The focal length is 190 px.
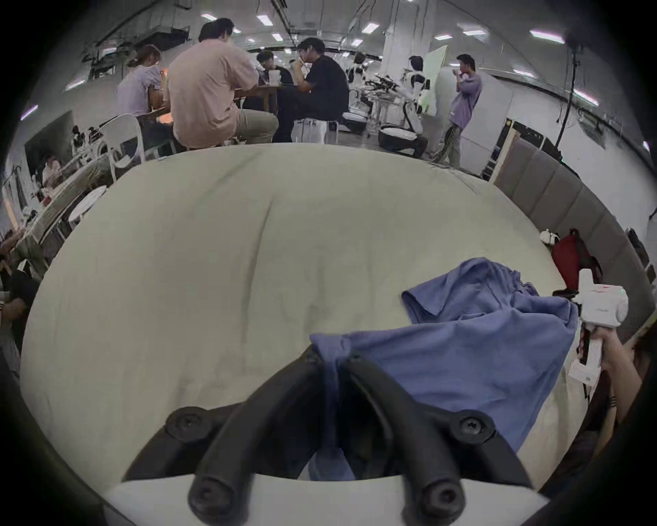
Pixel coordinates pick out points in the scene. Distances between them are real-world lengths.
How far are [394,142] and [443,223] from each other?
2518 millimetres

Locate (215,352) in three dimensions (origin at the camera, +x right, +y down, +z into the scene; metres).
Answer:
(-0.123, 0.097, 0.176)

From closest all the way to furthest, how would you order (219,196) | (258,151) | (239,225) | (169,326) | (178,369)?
(178,369) < (169,326) < (239,225) < (219,196) < (258,151)

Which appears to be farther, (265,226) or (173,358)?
(265,226)

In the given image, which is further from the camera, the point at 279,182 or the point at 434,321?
the point at 279,182

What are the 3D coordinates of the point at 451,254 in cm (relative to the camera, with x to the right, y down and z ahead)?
(23.8, -1.7, 33.1)

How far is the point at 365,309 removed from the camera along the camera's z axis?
238mm

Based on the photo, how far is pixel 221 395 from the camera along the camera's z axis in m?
0.147

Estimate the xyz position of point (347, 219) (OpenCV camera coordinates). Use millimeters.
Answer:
(34, -83, 357)

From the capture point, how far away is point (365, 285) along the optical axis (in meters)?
0.262

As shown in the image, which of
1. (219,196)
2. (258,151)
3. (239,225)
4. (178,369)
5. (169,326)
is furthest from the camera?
(258,151)

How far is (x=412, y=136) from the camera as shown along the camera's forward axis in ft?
7.067

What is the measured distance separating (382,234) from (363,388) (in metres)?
0.302

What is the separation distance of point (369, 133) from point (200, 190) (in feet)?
11.441

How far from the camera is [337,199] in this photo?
402 mm

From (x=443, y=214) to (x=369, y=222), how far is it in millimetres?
231

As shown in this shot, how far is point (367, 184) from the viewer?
0.473 meters

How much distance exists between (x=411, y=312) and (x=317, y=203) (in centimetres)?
27.1

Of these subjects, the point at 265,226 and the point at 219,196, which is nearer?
the point at 265,226

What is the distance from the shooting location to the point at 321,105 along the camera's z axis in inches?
49.61

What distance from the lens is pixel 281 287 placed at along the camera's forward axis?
0.244 metres

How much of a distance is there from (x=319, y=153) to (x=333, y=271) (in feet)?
1.701

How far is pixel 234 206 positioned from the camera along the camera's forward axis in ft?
1.149
